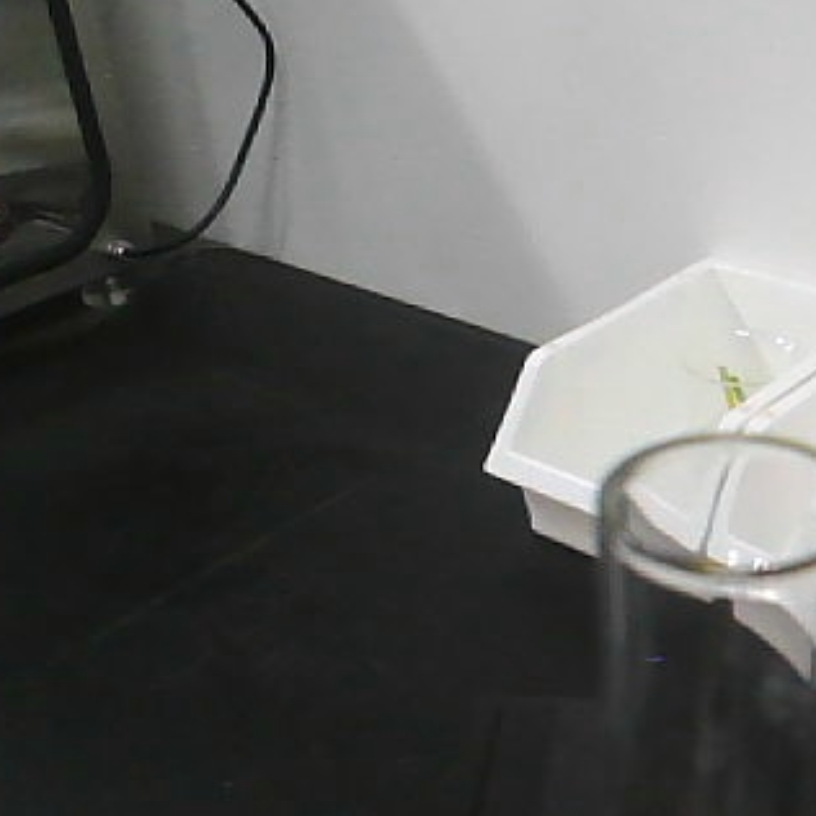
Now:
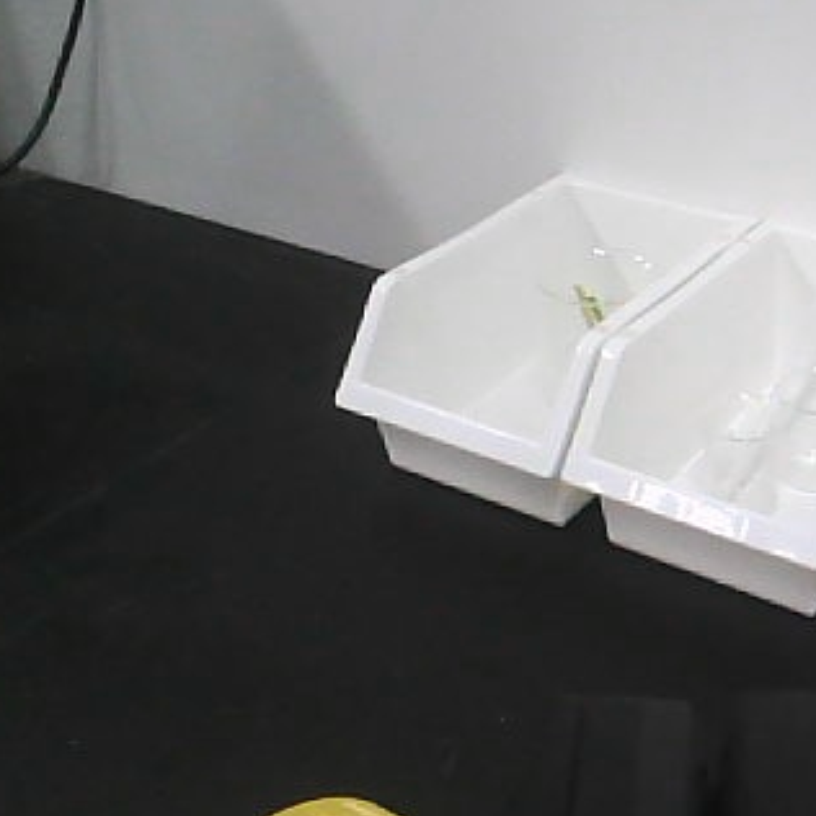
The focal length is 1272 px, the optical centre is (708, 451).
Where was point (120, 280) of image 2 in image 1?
[287, 344]
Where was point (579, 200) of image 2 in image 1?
[724, 282]
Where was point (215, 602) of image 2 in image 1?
[364, 656]
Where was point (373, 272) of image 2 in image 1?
[525, 346]
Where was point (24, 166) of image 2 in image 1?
[205, 235]
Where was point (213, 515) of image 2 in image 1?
[364, 571]
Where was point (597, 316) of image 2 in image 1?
[739, 396]
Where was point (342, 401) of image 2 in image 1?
[491, 467]
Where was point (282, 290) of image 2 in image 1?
[436, 359]
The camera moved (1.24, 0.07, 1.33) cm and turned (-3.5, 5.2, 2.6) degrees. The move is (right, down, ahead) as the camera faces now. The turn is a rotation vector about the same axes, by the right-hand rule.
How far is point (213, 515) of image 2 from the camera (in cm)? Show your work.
In image 1: (364, 571)
Lens distortion: small
With the camera's turn undone = (364, 571) rotated by (3.5, -5.2, -2.6) degrees = (243, 514)
Shift in x = 243 - 213 = 30 px
Pixels from centre = 243 - 708 = -465 px
Depth = (focal length * move right - pixels from centre * move ahead) / shift = (1272 * 1.24 - (-465) * 1.33) / 30 = (1577.28 - (-618.45)) / 30 = 2195.73 / 30 = 73.2 cm
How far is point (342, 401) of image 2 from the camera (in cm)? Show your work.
In image 1: (491, 467)
Lens distortion: small
With the camera's turn undone = (491, 467) rotated by (3.5, -5.2, -2.6) degrees = (369, 401)
Shift in x = 369 - 342 = 27 px
Pixels from centre = 369 - 708 = -339 px
Depth = (focal length * move right - pixels from centre * move ahead) / shift = (1272 * 1.24 - (-339) * 1.33) / 27 = (1577.28 - (-450.87)) / 27 = 2028.15 / 27 = 75.1 cm
